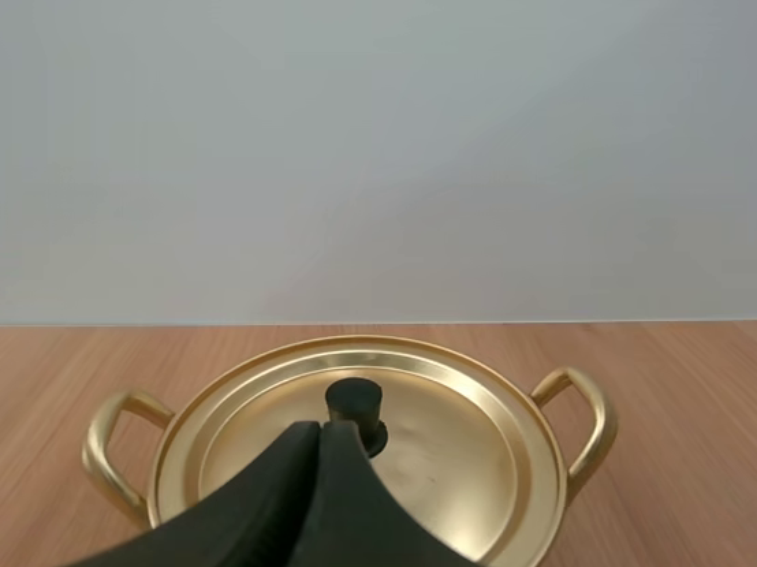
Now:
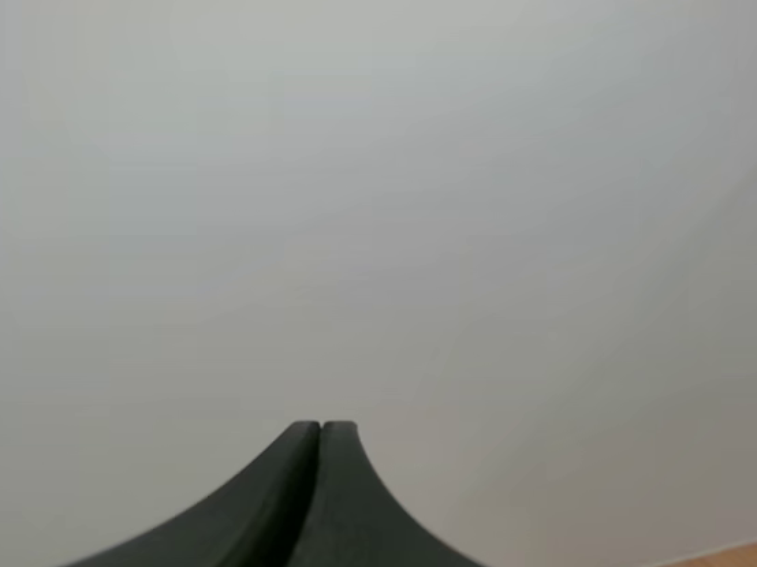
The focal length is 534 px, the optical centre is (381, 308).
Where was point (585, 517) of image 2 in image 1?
[541, 251]
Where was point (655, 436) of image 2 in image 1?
[647, 179]
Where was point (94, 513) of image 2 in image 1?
out of view
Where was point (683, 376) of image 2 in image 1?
[706, 114]
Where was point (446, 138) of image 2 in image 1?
out of view
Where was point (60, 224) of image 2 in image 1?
out of view
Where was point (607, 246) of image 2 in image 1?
out of view
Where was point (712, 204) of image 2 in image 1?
out of view
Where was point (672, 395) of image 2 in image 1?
[685, 135]
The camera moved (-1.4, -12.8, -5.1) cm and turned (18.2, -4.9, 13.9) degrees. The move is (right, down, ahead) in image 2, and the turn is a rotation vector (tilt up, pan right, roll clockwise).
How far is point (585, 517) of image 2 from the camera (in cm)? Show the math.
In image 1: (541, 251)
Lens distortion: small
With the camera's turn undone = (541, 251) rotated by (-18.2, 4.9, -13.9) degrees = (595, 377)
Shift in y = 377 − 517 = -140 px
Pixels from centre = 377 − 308 = 69 px
Depth = (focal length × move down − pixels from centre × move ahead) / shift = (534 × (-12.8) − 69 × (-5.1)) / (-140) = (-6835.2 − (-351.9)) / (-140) = -6483.3 / (-140) = 46.3 cm
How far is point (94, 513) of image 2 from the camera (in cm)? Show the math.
In image 1: out of view, so can't triangulate
Estimated depth ≈ 41.9 cm
